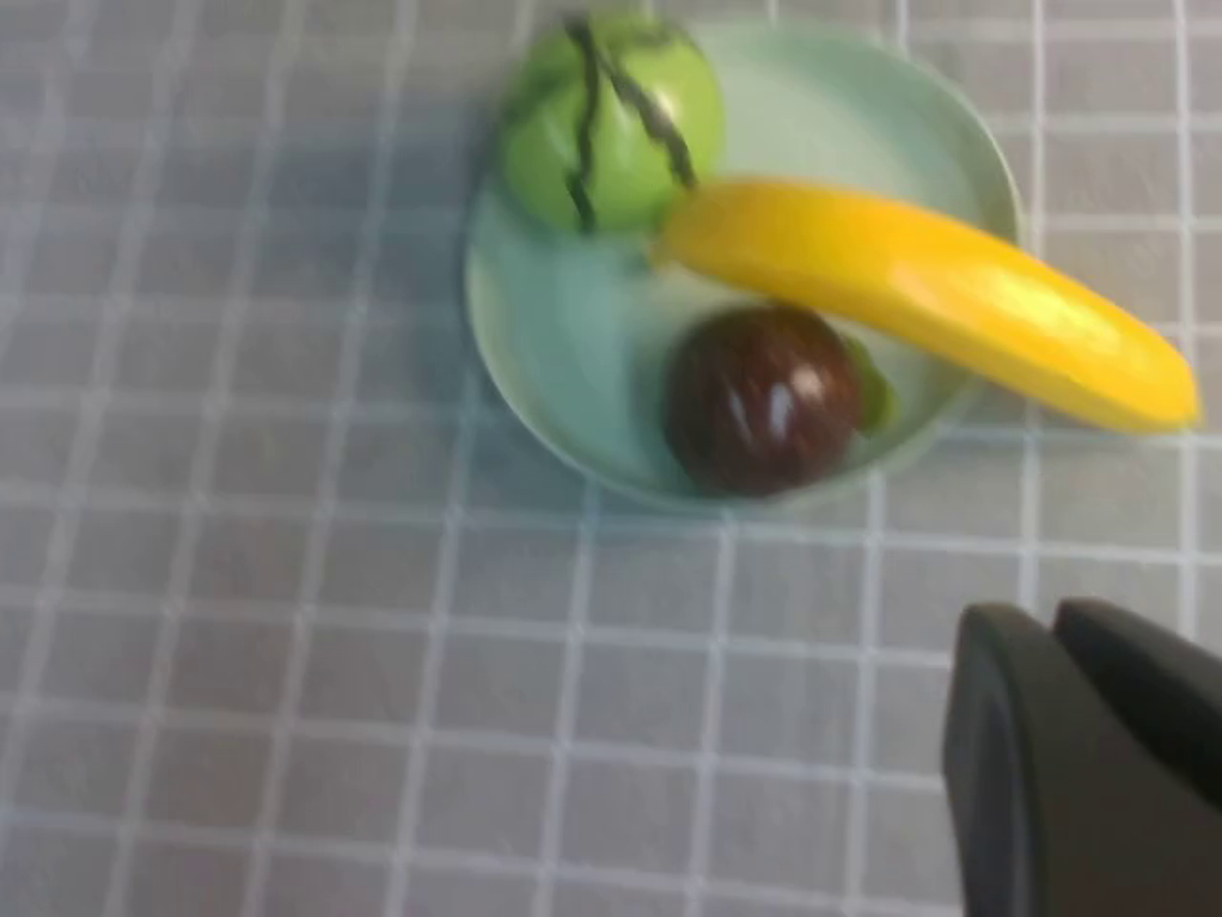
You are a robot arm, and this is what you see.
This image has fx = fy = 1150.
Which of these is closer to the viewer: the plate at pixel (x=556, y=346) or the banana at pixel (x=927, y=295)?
the banana

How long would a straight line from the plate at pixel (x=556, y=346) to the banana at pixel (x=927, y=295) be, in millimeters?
138 mm

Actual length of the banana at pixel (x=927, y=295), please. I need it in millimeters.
165 mm

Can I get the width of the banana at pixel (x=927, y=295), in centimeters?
3.7 cm

